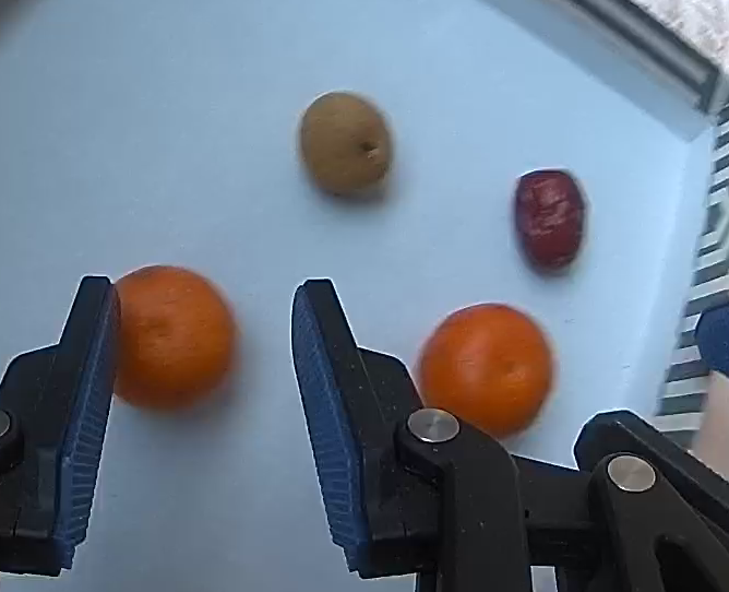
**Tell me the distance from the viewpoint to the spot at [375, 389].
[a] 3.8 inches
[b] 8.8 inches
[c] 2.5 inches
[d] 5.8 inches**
a

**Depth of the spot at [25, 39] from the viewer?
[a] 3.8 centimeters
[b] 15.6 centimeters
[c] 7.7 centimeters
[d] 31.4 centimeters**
b

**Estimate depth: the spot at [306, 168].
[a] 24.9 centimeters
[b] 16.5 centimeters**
b

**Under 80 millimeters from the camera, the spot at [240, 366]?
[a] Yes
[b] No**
b

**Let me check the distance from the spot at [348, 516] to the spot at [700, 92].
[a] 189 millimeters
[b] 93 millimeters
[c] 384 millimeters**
a

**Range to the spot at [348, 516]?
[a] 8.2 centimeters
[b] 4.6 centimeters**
a

